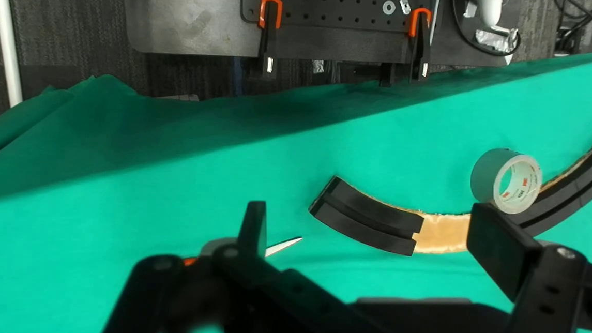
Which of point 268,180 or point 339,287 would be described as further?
point 339,287

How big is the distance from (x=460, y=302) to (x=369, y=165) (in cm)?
46.5

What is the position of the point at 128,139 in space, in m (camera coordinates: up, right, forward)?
(0.039, -0.247, 0.562)

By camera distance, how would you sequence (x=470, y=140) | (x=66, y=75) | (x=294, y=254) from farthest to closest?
(x=66, y=75)
(x=470, y=140)
(x=294, y=254)

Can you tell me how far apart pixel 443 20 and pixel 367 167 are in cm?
26.4

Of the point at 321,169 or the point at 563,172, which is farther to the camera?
the point at 563,172

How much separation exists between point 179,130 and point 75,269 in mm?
234

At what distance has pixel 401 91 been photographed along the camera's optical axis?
615 mm

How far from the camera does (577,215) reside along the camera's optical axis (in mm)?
733

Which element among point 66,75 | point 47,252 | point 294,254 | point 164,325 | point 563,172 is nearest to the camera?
point 164,325

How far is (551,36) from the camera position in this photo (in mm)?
1612

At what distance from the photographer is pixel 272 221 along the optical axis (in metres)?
0.528

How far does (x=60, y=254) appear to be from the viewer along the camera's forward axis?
0.459 metres

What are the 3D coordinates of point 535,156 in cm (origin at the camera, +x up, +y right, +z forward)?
(1.7, 41.6, 65.6)

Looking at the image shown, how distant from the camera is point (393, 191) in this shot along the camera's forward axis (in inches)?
22.91

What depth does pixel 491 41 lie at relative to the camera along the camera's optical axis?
0.623m

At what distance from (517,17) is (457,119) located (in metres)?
0.206

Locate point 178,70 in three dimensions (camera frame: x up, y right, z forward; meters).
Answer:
(0.314, -0.384, 1.241)

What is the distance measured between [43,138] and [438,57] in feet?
2.076

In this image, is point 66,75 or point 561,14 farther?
point 561,14

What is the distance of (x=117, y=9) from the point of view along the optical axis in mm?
1154

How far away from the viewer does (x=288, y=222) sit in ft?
1.758

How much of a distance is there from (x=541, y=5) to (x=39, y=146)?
1822mm
